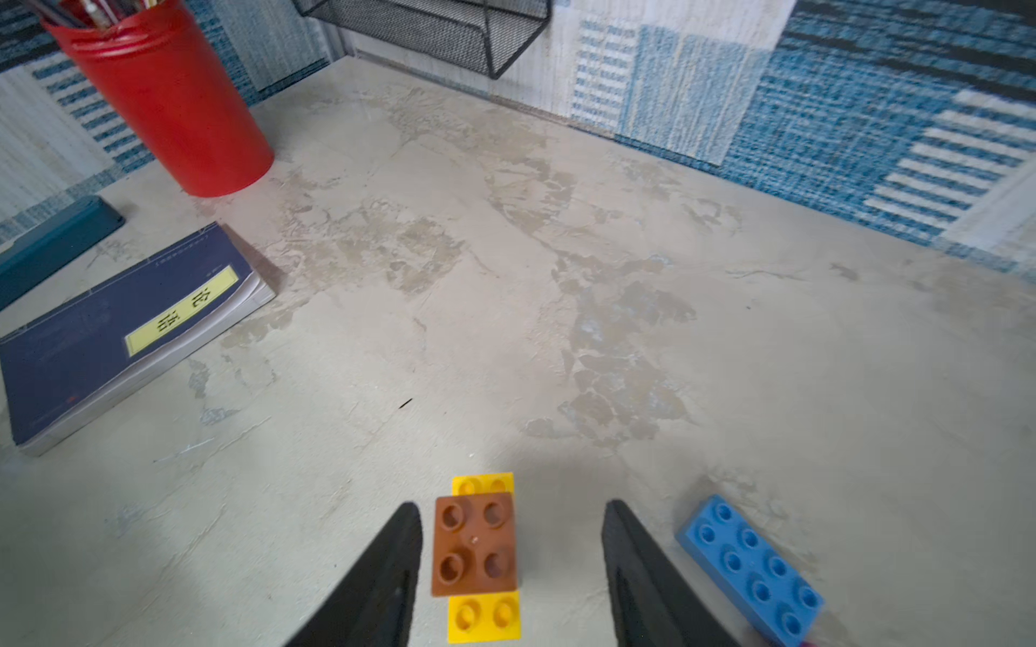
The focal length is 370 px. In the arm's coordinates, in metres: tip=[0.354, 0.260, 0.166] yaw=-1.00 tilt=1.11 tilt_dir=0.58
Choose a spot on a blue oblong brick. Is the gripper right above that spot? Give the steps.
Blue oblong brick: pixel (751, 570)
Where the gripper would land: (516, 556)
Error right in the image ≈ 0.127 m
Error up in the image ≈ 0.003 m
Image right, in the arm's axes = (cos(yaw), sin(yaw)) = (cos(-1.00), sin(-1.00)) = (0.540, -0.841)
Image up, in the arm's axes = (-sin(yaw), cos(yaw)) = (0.841, 0.540)
Move = error right × image right + error up × image up = 0.127 × (0.540, -0.841) + 0.003 × (0.841, 0.540) = (0.071, -0.105) m
Target = tip + move = (0.354, 0.260) + (0.071, -0.105) = (0.425, 0.155) m
Length of the move = √(0.071² + (-0.105)²) = 0.127 m
Lined up (within 0.02 m)? 0.127 ≥ 0.02, so no
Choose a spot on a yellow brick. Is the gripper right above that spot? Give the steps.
Yellow brick: pixel (483, 620)
Where the gripper would land: (516, 556)
Error right in the image ≈ -0.014 m
Error up in the image ≈ -0.018 m
Image right, in the arm's axes = (cos(yaw), sin(yaw)) = (cos(-1.00), sin(-1.00)) = (0.540, -0.841)
Image up, in the arm's axes = (-sin(yaw), cos(yaw)) = (0.841, 0.540)
Move = error right × image right + error up × image up = -0.014 × (0.540, -0.841) + (-0.018) × (0.841, 0.540) = (-0.023, 0.002) m
Target = tip + move = (0.354, 0.260) + (-0.023, 0.002) = (0.331, 0.262) m
Length of the move = √((-0.023)² + 0.002²) = 0.023 m
Lined up (within 0.02 m)? 0.023 ≥ 0.02, so no
